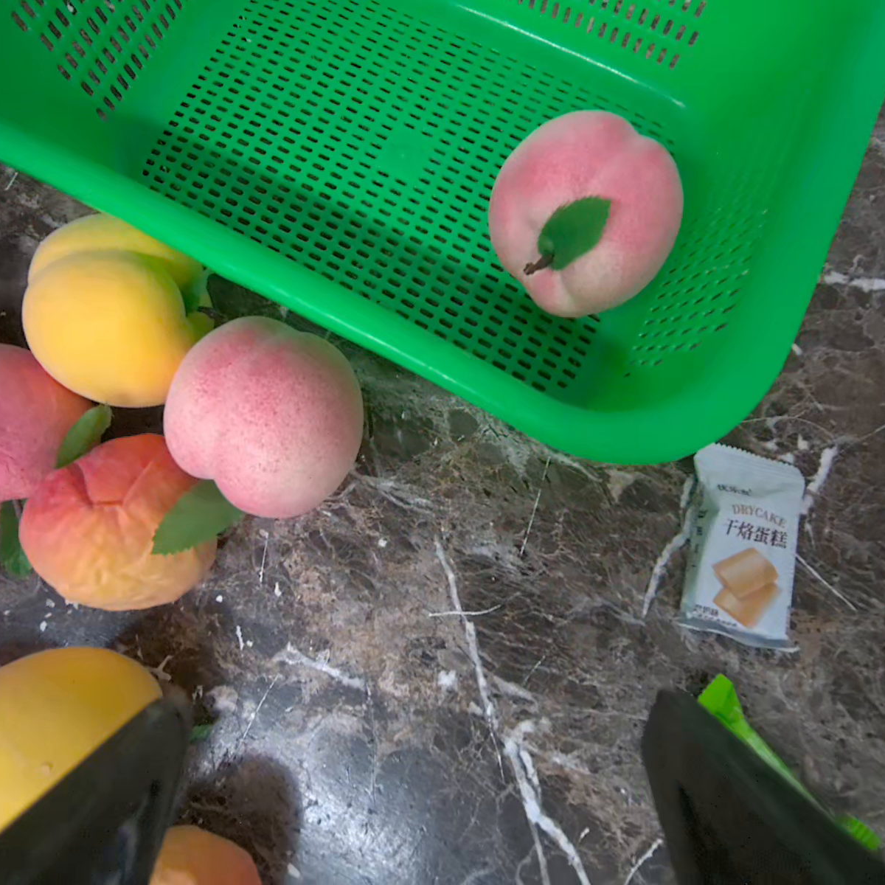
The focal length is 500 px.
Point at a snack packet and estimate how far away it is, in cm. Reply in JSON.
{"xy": [741, 548], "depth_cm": 23.3}
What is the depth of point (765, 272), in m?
0.174
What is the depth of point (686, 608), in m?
0.233
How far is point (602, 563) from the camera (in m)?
0.248
